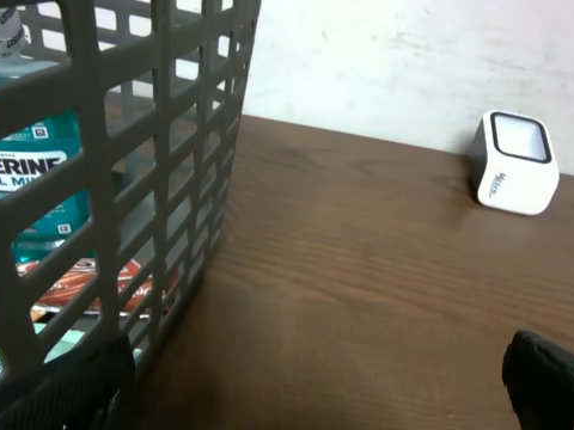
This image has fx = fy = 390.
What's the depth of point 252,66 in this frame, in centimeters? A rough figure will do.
57 cm
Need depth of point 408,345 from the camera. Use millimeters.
285 mm
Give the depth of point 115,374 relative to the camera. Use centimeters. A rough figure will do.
9 cm
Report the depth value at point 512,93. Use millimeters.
532 mm
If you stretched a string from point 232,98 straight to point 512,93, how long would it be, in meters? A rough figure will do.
0.47 m
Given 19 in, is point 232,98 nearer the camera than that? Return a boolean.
True
